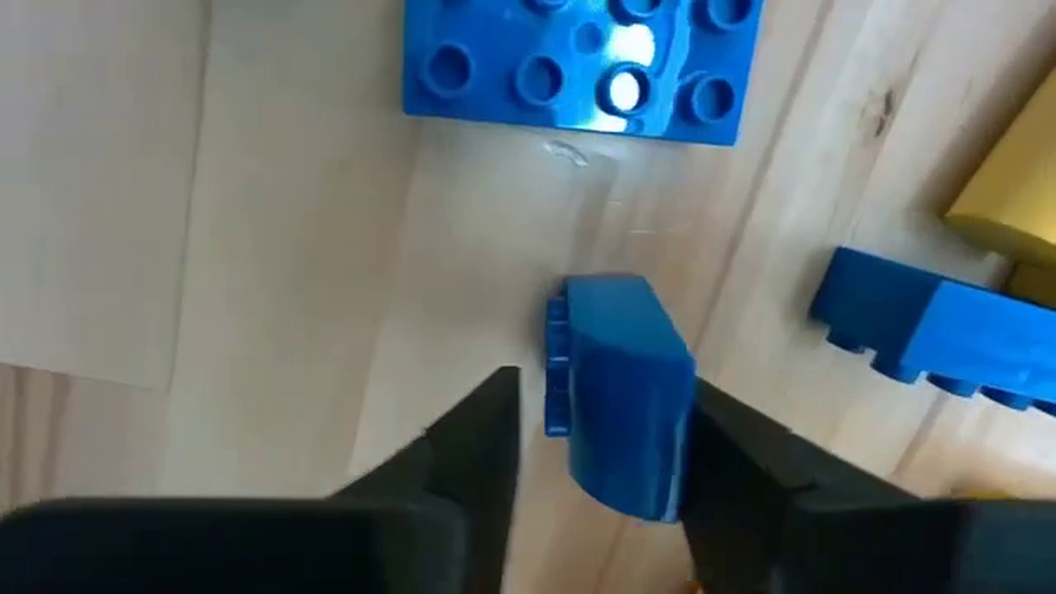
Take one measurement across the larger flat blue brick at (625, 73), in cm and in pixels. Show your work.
True span ~ 6.5 cm
Endpoints: (403, 73), (749, 73)
Span in pixels = 749 - 403 = 346 px
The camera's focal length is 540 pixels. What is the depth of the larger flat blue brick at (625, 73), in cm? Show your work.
Depth = focal length * true span / span in pixels = 540 * 6.5 / 346 = 10.1 cm
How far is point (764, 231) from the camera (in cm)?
13.4
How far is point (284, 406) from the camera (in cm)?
13.4
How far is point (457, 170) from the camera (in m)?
0.121
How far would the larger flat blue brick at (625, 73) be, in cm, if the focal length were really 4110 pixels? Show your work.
Depth = focal length * true span / span in pixels = 4110 * 6.5 / 346 = 77.2 cm
